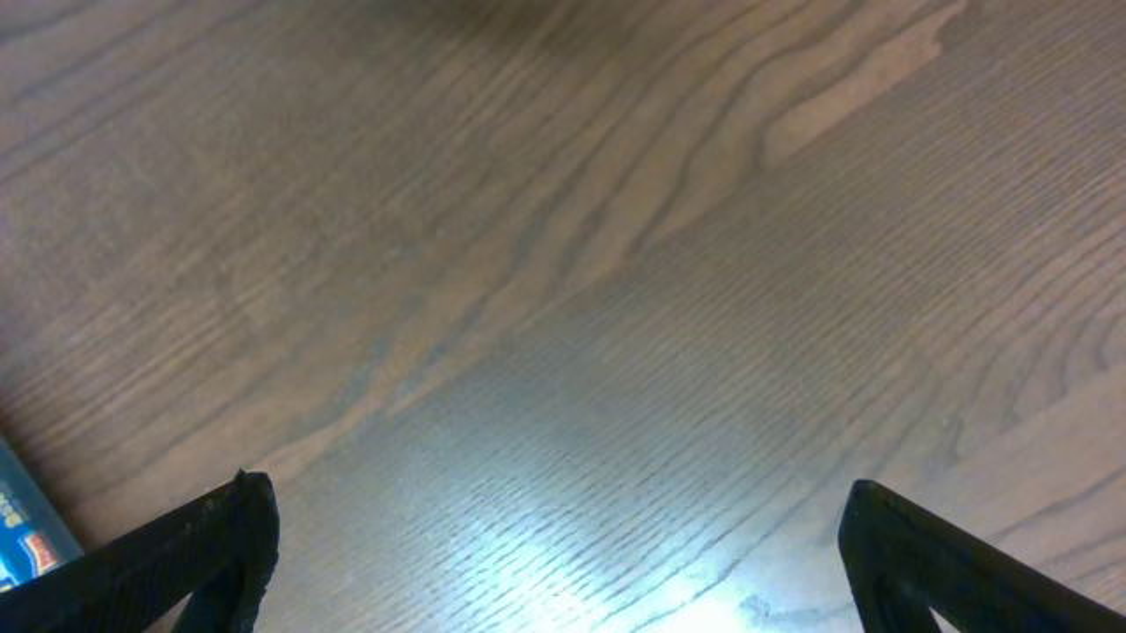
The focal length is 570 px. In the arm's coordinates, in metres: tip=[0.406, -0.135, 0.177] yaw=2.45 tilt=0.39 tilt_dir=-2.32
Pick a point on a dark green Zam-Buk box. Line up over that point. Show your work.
Dark green Zam-Buk box: at (37, 542)
Spot straight below the gripper: (549, 369)
Error right in the image ≈ -0.239 m
Error up in the image ≈ -0.081 m
Image right, in the arm's axes = (cos(yaw), sin(yaw)) = (cos(2.45), sin(2.45)) = (-0.770, 0.638)
Image up, in the arm's axes = (-sin(yaw), cos(yaw)) = (-0.638, -0.770)
Move = error right × image right + error up × image up = -0.239 × (-0.770, 0.638) + (-0.081) × (-0.638, -0.770) = (0.236, -0.090) m
Target = tip + move = (0.406, -0.135) + (0.236, -0.090) = (0.642, -0.225) m
Distance to move = √(0.236² + (-0.090)²) = 0.253 m
Lined up before the move (within 0.02 m)? 0.253 ≥ 0.02, so no
